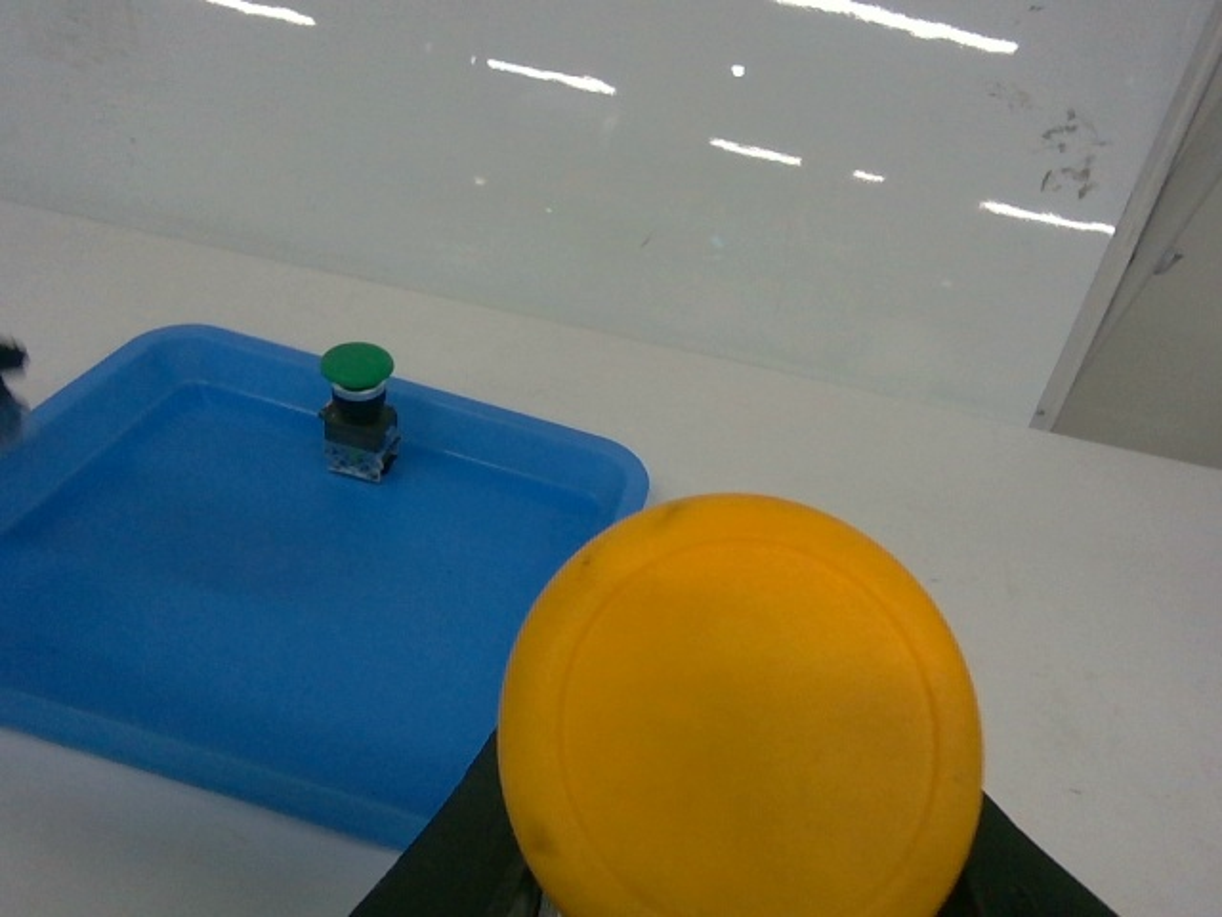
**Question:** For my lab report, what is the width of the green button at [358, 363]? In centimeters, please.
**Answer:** 3.5

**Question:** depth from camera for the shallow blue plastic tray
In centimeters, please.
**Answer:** 35.8

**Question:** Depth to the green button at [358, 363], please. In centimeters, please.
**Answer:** 39.8

